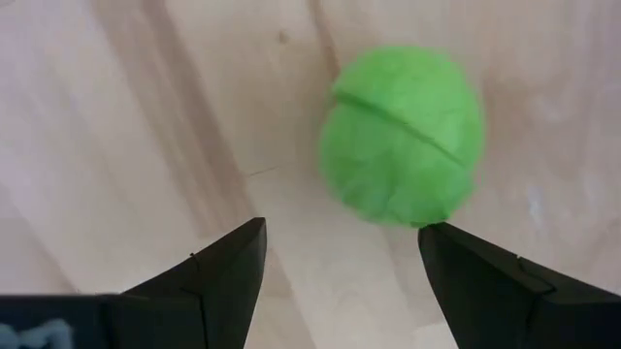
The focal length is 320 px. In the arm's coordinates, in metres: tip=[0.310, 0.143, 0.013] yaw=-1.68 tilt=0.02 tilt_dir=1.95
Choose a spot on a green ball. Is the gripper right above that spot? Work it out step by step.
Green ball: pixel (404, 131)
Where the gripper would land: (337, 203)
Gap right in the image: about 0.014 m
Gap up in the image: about 0.038 m
Image right, in the arm's axes = (cos(yaw), sin(yaw)) = (cos(-1.68), sin(-1.68)) = (-0.109, -0.994)
Image up, in the arm's axes = (-sin(yaw), cos(yaw)) = (0.994, -0.109)
Move = gap right * image right + gap up * image up = 0.014 * (-0.109, -0.994) + 0.038 * (0.994, -0.109) = (0.036, -0.018) m
Goal = tip + move = (0.310, 0.143) + (0.036, -0.018) = (0.346, 0.125) m
Distance to move = sqrt(0.036^2 + (-0.018)^2) = 0.040 m
Lined up (within 0.02 m)? 0.040 >= 0.02, so no
